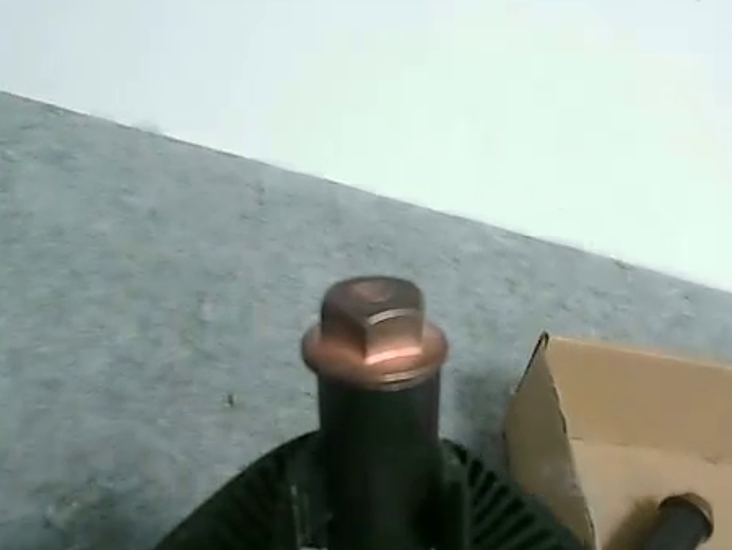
The distance from the camera to the black sleeve seen at [378, 479] is 0.113 m.
The Euclidean distance from pixel [417, 404] to the black sleeve seen at [378, 479] measures 0.014 m.
Pixel [327, 500] has a depth from the camera of 0.118 m.
